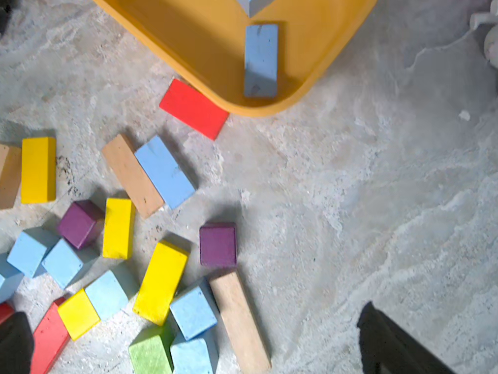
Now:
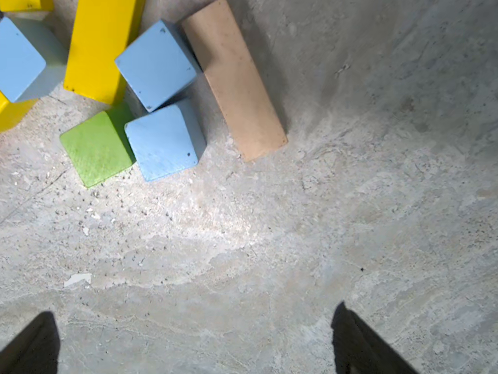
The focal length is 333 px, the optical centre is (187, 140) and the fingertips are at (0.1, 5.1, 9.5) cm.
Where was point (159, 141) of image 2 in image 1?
[190, 360]
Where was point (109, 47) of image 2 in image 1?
[165, 291]
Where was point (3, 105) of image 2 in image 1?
[96, 321]
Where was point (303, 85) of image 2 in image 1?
[282, 326]
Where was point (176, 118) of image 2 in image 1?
[202, 346]
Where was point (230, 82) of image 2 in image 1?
[236, 322]
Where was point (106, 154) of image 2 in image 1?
[156, 364]
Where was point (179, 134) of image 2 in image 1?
[204, 358]
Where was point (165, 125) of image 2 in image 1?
[195, 350]
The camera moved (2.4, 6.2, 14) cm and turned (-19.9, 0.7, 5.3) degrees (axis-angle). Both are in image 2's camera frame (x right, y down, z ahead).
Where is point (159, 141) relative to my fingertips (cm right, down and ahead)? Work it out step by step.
In image 1: (190, 360)
Lens distortion: small, but non-square pixels can throw off triangulation
Depth by eye ≈ 16.3 cm
Right of the camera = (x - centre x) × depth / focal length = (159 - 187) × 16.3 / 333 = -1.4 cm
Down from the camera = (y - centre y) × depth / focal length = (141 - 140) × 16.3 / 333 = 0.0 cm
From the fingertips = (right, down, depth) - fingertips = (-1.4, 0.0, 16.3) - (0.1, 5.1, 9.5) = (-1.5, -5.1, 6.8) cm
Between the fingers? no
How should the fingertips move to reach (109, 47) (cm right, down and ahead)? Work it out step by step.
In image 1: (165, 291)
Lens distortion: small, but non-square pixels can throw off triangulation
Depth by eye ≈ 17.2 cm
Right of the camera ≈ -4.0 cm
Down from the camera ≈ -4.5 cm
From the fingertips = (right, down, depth) - fingertips = (-4.0, -4.5, 17.2) - (0.1, 5.1, 9.5) = (-4.1, -9.6, 7.7) cm
Between the fingers? no
